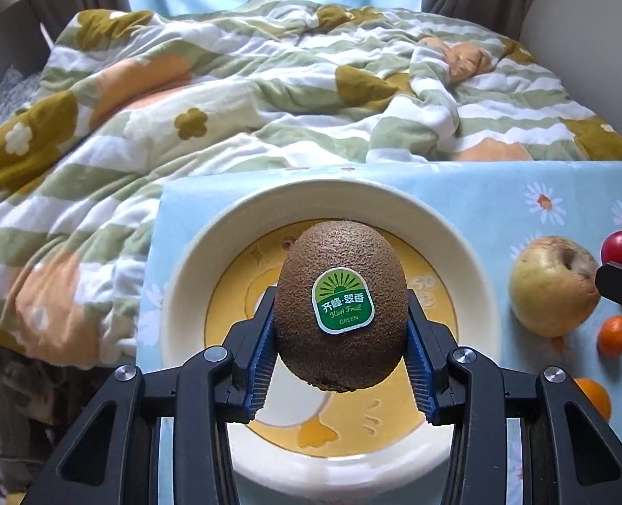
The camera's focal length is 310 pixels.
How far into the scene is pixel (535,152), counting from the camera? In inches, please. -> 18.7 in
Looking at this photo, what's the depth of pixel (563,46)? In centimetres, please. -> 67.7 cm
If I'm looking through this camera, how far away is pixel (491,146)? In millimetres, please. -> 494 mm
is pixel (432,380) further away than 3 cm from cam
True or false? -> true
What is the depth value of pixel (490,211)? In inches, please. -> 9.4 in
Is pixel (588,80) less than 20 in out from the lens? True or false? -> false
